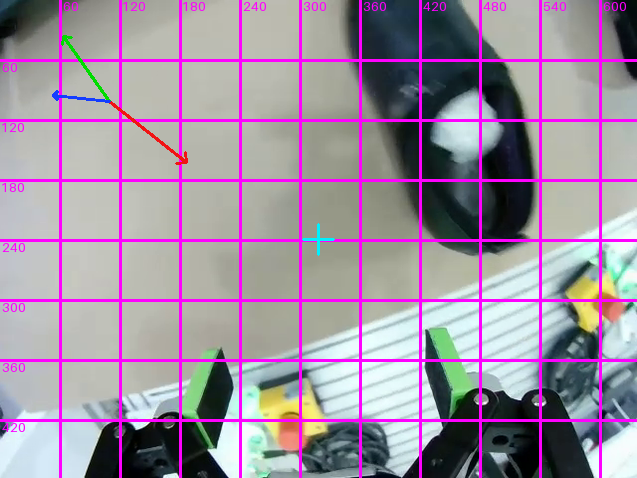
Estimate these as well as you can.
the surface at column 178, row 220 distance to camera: 28cm
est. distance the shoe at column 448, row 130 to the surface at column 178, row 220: 22cm
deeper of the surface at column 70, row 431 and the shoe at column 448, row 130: The surface at column 70, row 431
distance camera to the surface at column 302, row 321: 32cm
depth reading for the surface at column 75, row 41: 23cm
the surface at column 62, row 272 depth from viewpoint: 29cm
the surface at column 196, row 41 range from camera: 25cm
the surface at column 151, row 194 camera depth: 28cm
